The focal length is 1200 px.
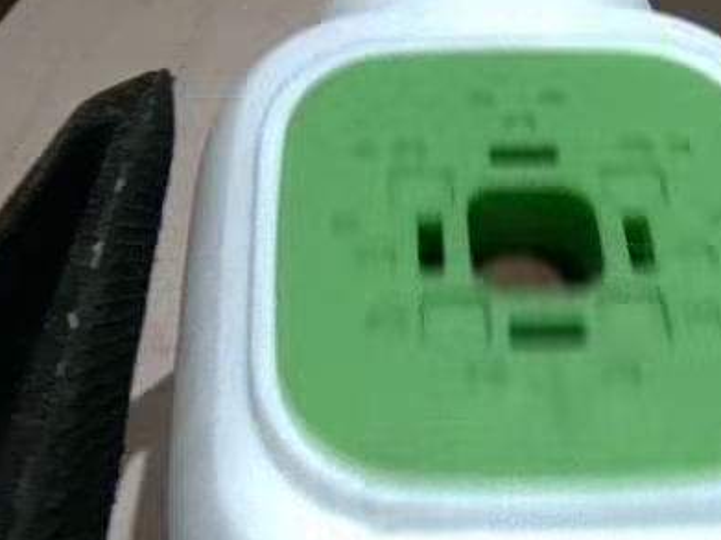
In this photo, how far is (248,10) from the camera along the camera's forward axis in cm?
21.5

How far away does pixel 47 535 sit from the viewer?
72 mm

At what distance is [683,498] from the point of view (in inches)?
2.57

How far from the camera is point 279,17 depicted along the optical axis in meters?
0.21

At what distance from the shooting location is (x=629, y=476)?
0.217 ft

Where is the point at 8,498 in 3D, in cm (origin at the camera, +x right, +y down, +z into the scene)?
(-2.0, 1.3, 7.1)

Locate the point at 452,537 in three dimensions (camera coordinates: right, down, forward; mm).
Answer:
(5, 15, 68)

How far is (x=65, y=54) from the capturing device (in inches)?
8.18

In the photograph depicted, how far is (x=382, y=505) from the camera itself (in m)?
0.07

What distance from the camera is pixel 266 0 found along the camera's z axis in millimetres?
217

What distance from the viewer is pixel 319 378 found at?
7.2 cm
